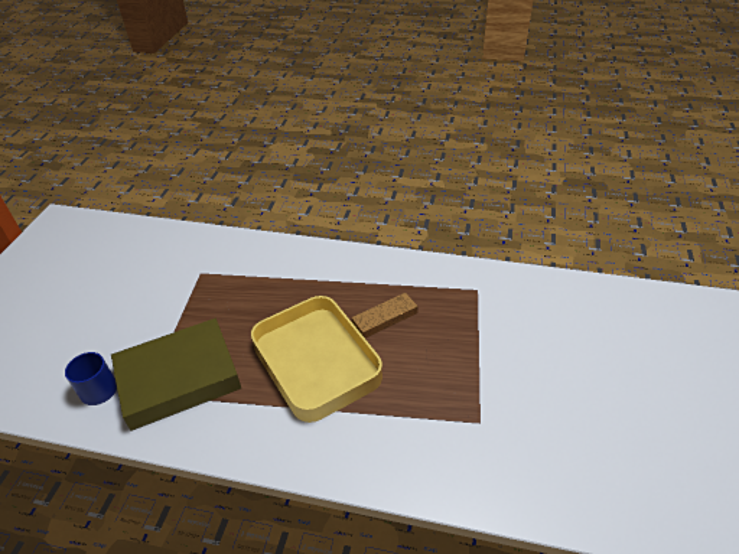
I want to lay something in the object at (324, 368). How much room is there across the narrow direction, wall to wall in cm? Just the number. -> 16.1
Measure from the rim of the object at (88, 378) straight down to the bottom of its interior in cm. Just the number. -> 6.4
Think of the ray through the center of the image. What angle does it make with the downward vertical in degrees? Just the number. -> 45
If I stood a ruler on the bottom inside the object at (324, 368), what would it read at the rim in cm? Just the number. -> 3.5
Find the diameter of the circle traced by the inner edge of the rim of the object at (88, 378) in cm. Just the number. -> 5.8
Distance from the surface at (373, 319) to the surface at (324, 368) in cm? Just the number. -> 13.3
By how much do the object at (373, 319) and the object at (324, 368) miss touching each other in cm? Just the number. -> 1.2
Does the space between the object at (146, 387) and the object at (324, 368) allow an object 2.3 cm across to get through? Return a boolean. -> true
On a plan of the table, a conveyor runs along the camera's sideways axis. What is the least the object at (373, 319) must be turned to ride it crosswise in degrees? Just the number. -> 61
